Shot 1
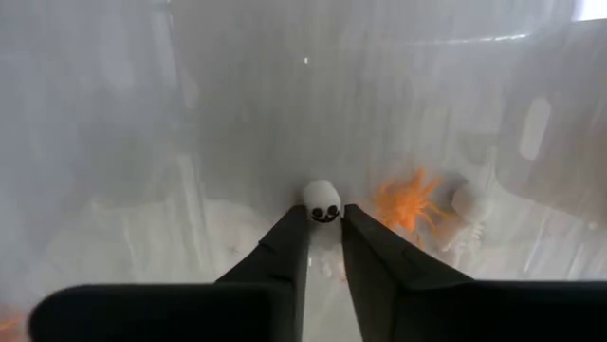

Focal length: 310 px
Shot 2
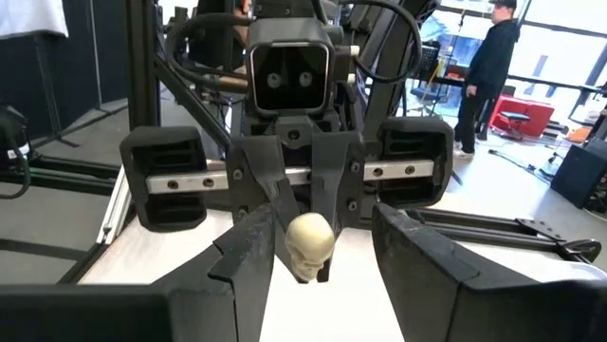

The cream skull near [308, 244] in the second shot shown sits 4 in from the camera.
